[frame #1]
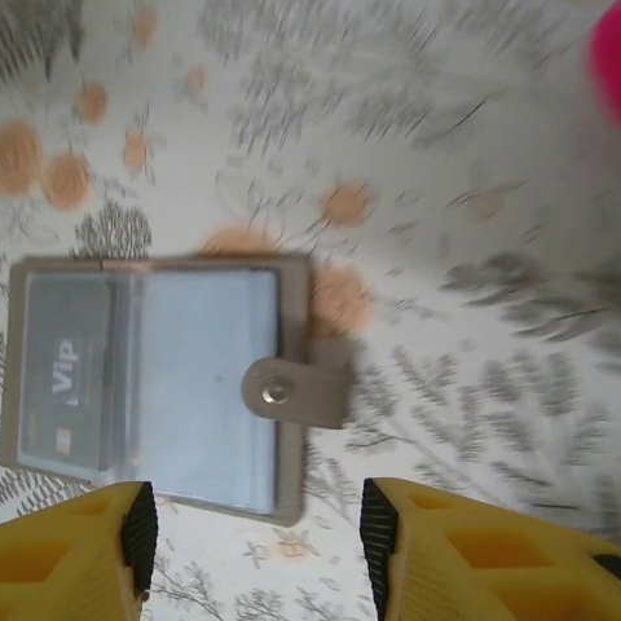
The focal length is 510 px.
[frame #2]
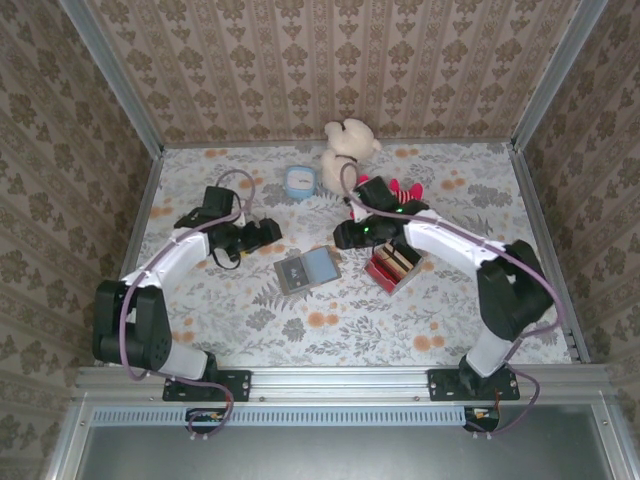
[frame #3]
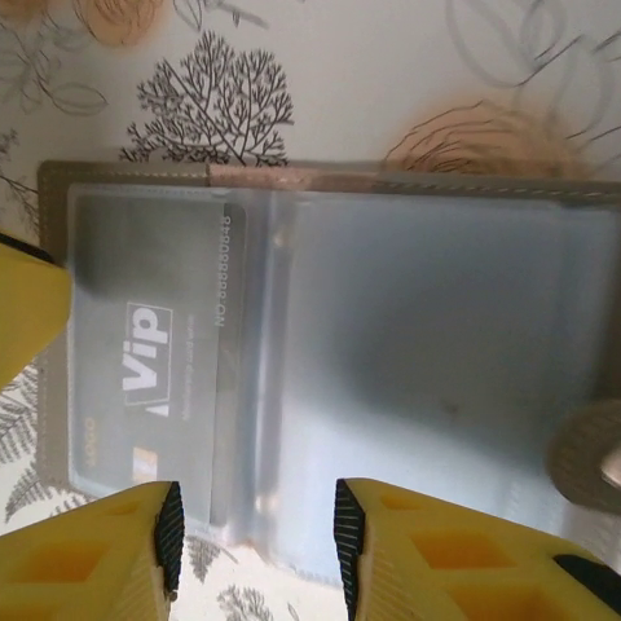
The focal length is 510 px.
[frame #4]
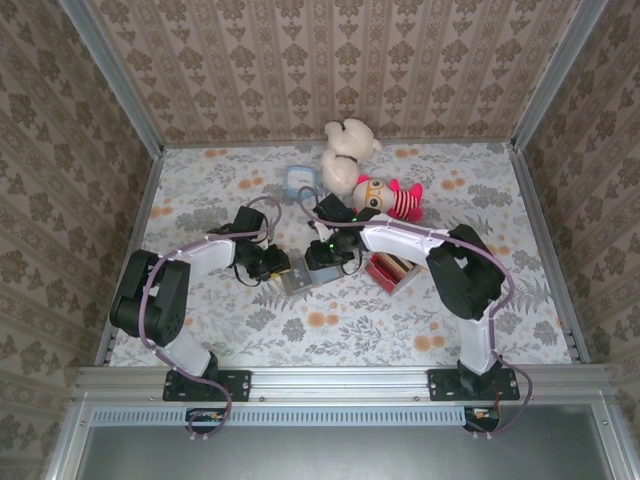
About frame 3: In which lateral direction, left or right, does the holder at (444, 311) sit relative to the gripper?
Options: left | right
right
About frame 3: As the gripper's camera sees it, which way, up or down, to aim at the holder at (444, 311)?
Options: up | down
up
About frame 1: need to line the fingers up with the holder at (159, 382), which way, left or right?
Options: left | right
left
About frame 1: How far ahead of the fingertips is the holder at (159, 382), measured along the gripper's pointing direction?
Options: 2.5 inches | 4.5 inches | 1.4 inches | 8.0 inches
4.5 inches
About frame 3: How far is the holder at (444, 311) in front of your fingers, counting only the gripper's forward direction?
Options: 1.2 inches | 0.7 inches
1.2 inches
